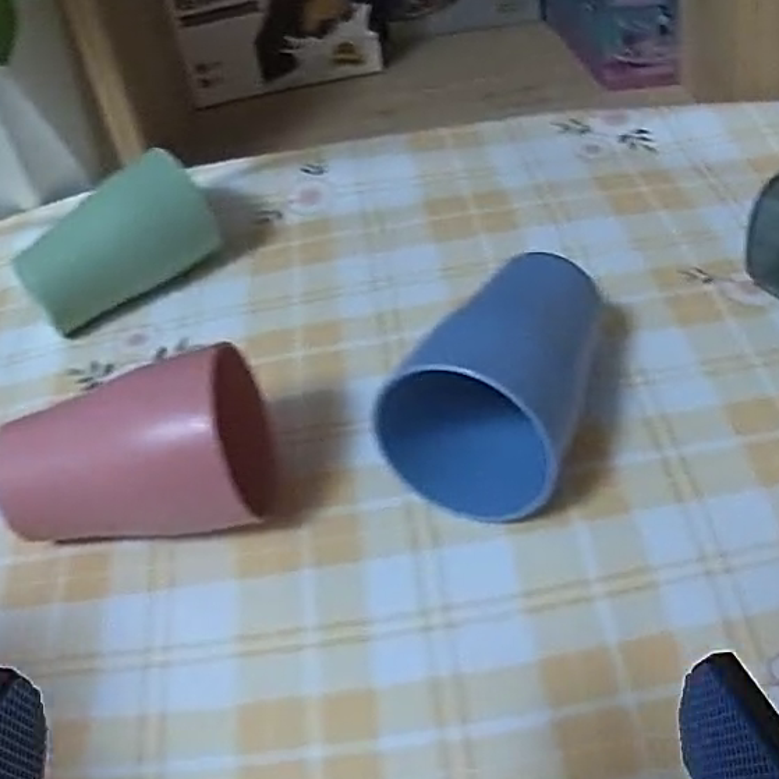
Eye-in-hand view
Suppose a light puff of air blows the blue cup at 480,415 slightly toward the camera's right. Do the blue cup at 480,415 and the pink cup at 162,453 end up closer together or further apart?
Further apart.

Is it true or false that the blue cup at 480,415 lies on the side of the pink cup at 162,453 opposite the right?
False.

